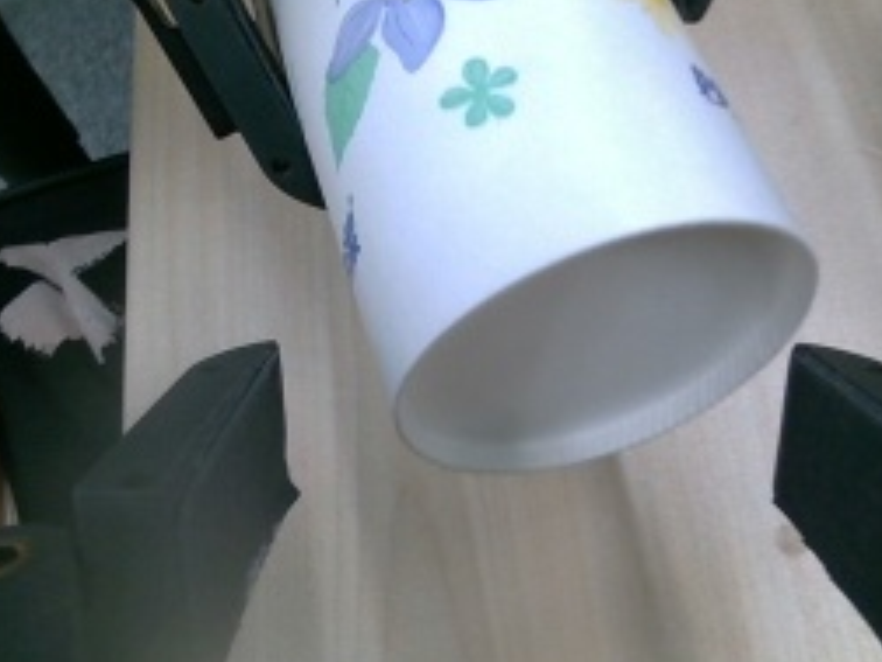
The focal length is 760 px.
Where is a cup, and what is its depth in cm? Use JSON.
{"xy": [600, 334], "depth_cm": 10.1}
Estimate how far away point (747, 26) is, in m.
0.20
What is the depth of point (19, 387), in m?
0.29
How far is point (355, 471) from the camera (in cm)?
17.8
